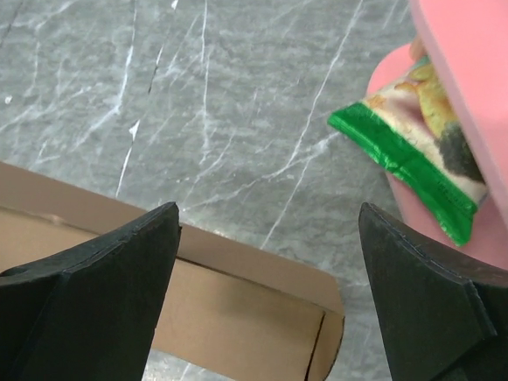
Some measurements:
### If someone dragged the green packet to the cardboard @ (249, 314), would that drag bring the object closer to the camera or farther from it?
Closer.

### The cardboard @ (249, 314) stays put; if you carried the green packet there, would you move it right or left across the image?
Left.

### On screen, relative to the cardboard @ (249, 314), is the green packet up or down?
Up.

